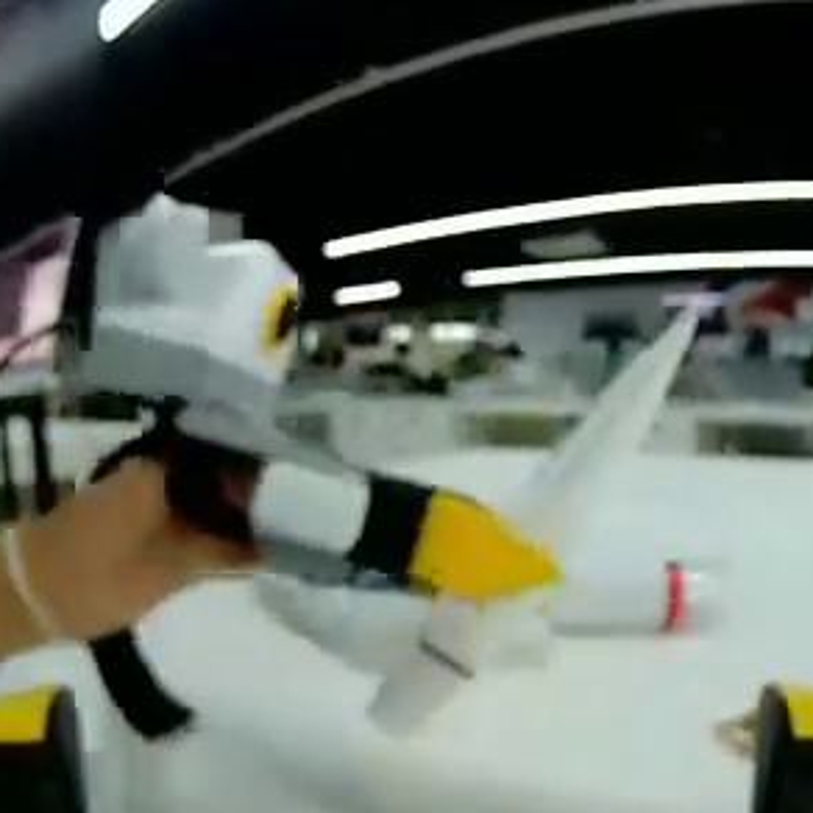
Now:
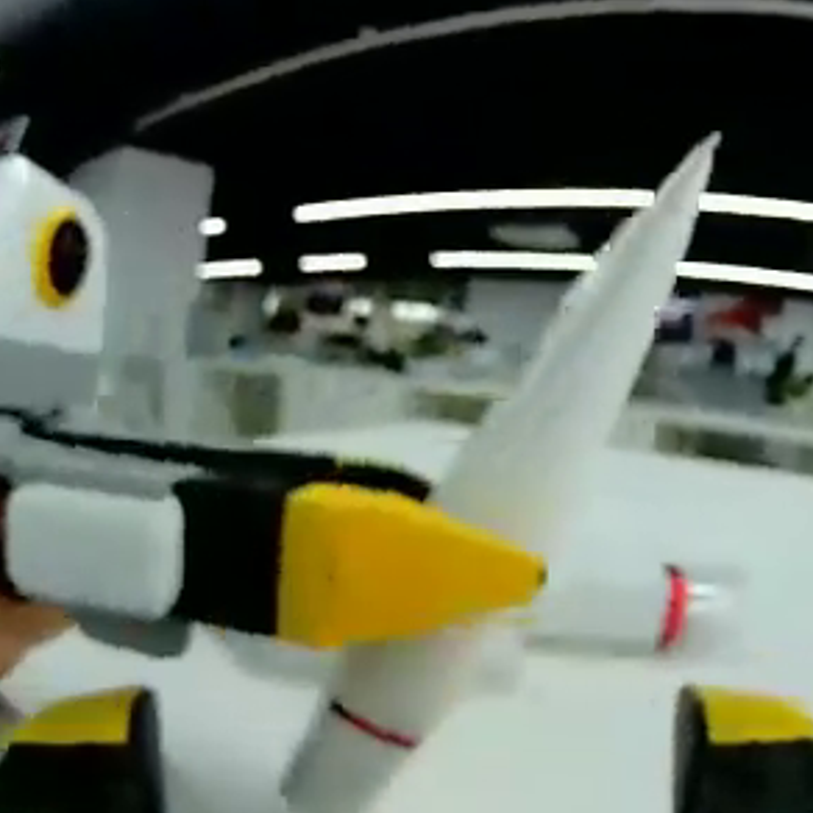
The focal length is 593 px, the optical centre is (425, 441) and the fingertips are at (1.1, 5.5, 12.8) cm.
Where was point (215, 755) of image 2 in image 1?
[294, 717]
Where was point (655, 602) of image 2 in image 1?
[659, 593]
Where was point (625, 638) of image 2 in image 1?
[637, 624]
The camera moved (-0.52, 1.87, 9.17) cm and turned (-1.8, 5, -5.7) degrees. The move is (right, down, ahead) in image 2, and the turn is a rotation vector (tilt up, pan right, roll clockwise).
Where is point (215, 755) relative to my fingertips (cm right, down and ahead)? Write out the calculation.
In image 1: (294, 717)
Lens distortion: too large to triangulate
Estimated depth: about 17.0 cm
Right of the camera: about -7.0 cm
Down from the camera: about 10.6 cm
From the fingertips = (right, down, depth) - fingertips = (-7.0, 10.6, 17.0) - (1.1, 5.5, 12.8) = (-8.1, 5.1, 4.2) cm
Between the fingers? no
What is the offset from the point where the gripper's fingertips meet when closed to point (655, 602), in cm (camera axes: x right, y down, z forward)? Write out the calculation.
In image 1: (659, 593)
Lens distortion: significant, but it mostly cancels in the depth
Without the rotation = (659, 593) rotated by (1.8, -5, 5.7) degrees = (585, 588)
Shift in x = 585 - 655 = -70 px
Pixels from centre = 585 - 425 = 160 px
Depth = (focal length * move right - pixels from centre * move ahead) / shift = (593 * (-0.52) - 160 * 9.17) / (-70) = (-308.36 - 1467.2) / (-70) = -1775.56 / (-70) = 25.4 cm
Right of the camera: about 10.7 cm
Down from the camera: about 7.5 cm
From the fingertips = (right, down, depth) - fingertips = (10.7, 7.5, 25.4) - (1.1, 5.5, 12.8) = (9.6, 2.0, 12.6) cm
Between the fingers? no
